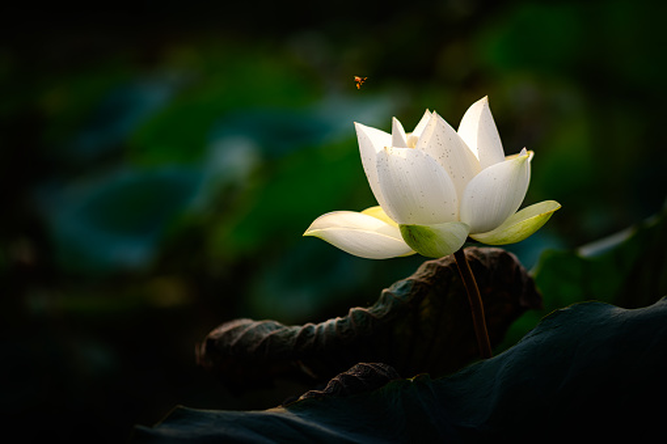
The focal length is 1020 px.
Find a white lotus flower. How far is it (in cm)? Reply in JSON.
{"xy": [438, 191], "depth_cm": 74.7}
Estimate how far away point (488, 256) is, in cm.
84.9
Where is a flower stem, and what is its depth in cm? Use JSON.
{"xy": [475, 304], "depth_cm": 77.7}
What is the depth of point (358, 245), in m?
0.769
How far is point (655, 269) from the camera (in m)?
0.944
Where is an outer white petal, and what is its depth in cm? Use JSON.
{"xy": [359, 235], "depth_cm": 76.1}
